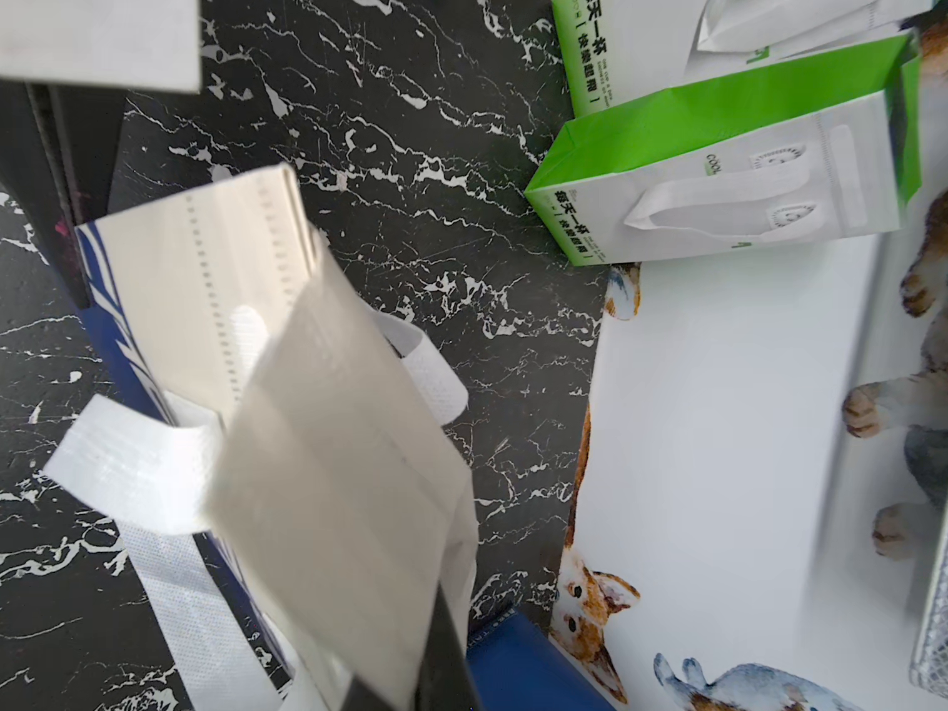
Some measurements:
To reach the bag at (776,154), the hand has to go right.
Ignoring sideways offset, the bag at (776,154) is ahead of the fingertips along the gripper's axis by 253 millimeters.
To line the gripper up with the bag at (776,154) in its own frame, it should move 246 millimeters to the right and 71 millimeters up.
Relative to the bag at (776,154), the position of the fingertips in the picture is lower.
